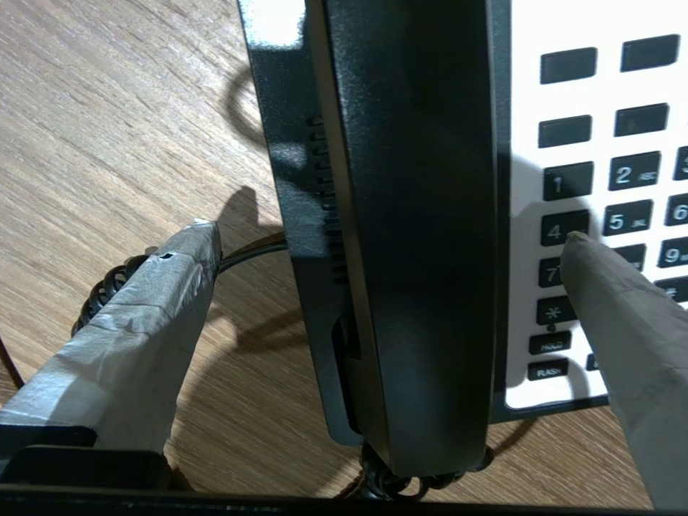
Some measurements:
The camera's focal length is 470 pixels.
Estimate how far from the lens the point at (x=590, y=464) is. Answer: Around 23.2 centimetres
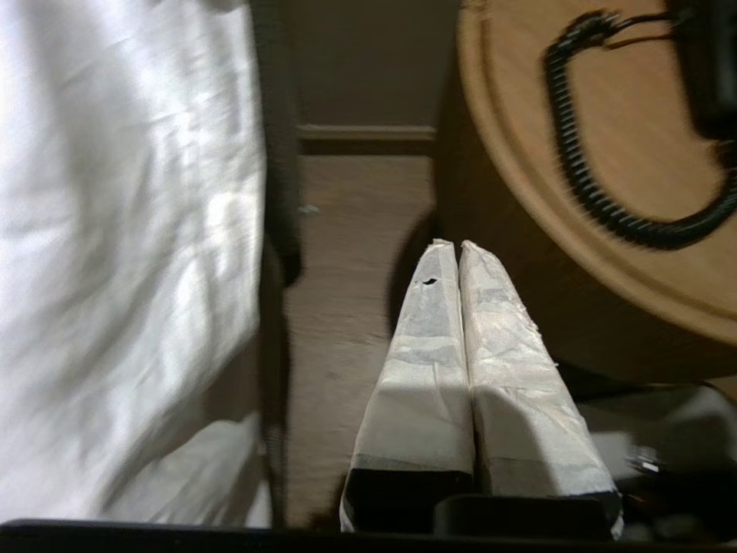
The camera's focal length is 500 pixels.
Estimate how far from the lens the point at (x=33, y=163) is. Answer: Around 20.1 centimetres
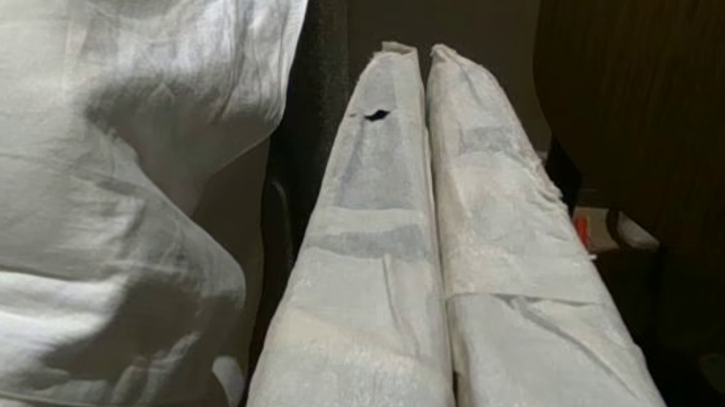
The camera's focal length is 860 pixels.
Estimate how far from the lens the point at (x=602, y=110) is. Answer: Around 45.6 centimetres
